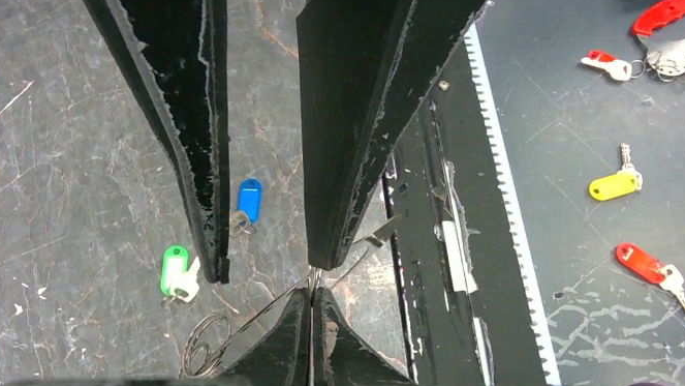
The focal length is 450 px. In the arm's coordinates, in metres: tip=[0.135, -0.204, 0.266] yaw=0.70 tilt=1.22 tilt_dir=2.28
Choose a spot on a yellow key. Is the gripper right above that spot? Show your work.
Yellow key: at (619, 184)
Spot straight below the gripper: (327, 363)
Offset right in the picture ≈ 0.294 m
Offset up in the picture ≈ 0.168 m
Picture right, in the arm's axes = (cos(yaw), sin(yaw)) = (cos(0.70), sin(0.70)) = (0.765, 0.644)
Picture up, in the arm's axes = (-sin(yaw), cos(yaw)) = (-0.644, 0.765)
Move = offset right × picture right + offset up × picture up = 0.294 × (0.765, 0.644) + 0.168 × (-0.644, 0.765) = (0.117, 0.318) m
New position = tip + move = (0.135, -0.204) + (0.117, 0.318) = (0.252, 0.114) m
Length of the move = √(0.117² + 0.318²) = 0.339 m
Lined up (within 0.02 m)? 0.339 ≥ 0.02, so no
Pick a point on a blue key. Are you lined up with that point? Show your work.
Blue key: at (251, 187)
Spot straight below the gripper: (327, 363)
Offset right in the picture ≈ -0.073 m
Offset up in the picture ≈ 0.168 m
Picture right, in the arm's axes = (cos(yaw), sin(yaw)) = (cos(0.70), sin(0.70)) = (0.765, 0.644)
Picture up, in the arm's axes = (-sin(yaw), cos(yaw)) = (-0.644, 0.765)
Move = offset right × picture right + offset up × picture up = -0.073 × (0.765, 0.644) + 0.168 × (-0.644, 0.765) = (-0.164, 0.082) m
New position = tip + move = (0.135, -0.204) + (-0.164, 0.082) = (-0.029, -0.122) m
Length of the move = √((-0.164)² + 0.082²) = 0.183 m
Lined up (within 0.02 m)? 0.183 ≥ 0.02, so no
